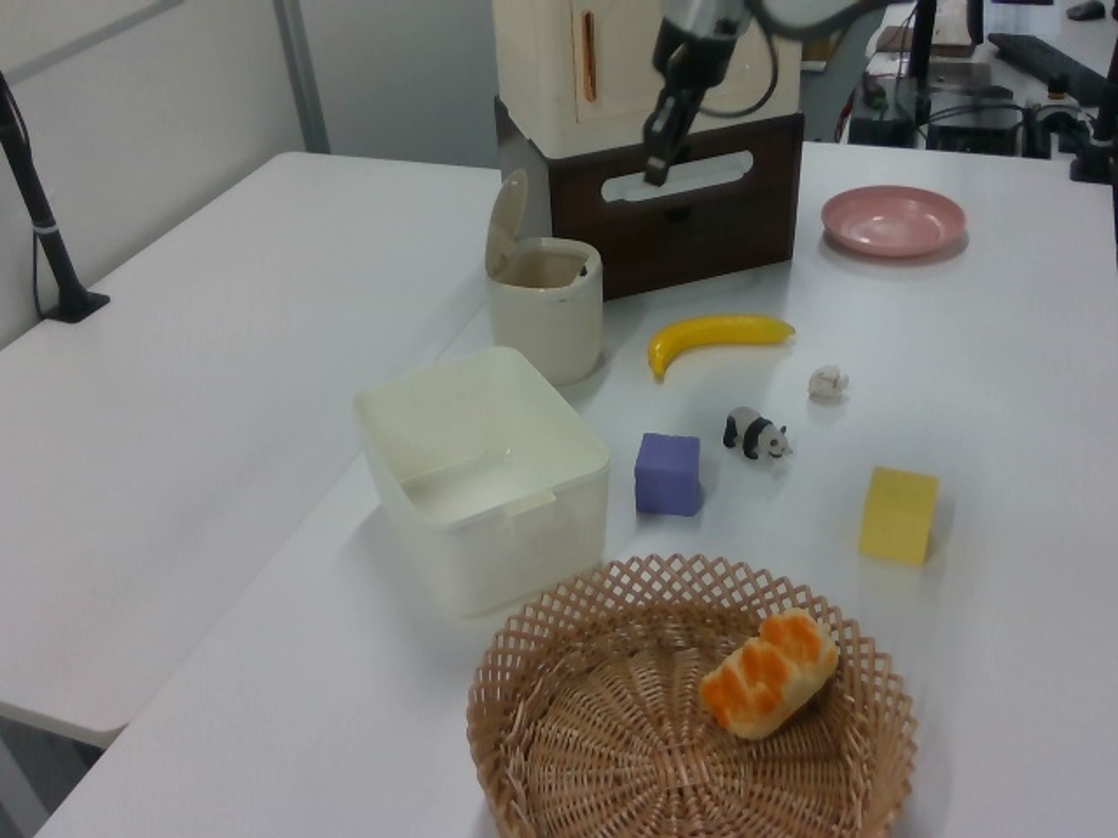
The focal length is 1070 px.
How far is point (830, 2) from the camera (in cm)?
83.9
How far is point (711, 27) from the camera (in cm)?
97.3
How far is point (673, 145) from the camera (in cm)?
108.9
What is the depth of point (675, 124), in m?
1.06
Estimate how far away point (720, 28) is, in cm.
97.6
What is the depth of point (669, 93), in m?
1.03
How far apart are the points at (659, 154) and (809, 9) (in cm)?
26.4
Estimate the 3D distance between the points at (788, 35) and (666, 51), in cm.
16.3
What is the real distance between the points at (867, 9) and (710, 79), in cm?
20.0
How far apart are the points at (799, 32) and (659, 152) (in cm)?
23.9
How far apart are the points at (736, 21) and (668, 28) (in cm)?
6.7
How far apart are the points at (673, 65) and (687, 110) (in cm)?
5.5
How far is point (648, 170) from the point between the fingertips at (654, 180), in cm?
2.3
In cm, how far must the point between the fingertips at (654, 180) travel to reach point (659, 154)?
5.8
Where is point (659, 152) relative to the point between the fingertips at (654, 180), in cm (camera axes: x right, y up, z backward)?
0.0, 1.6, 5.8
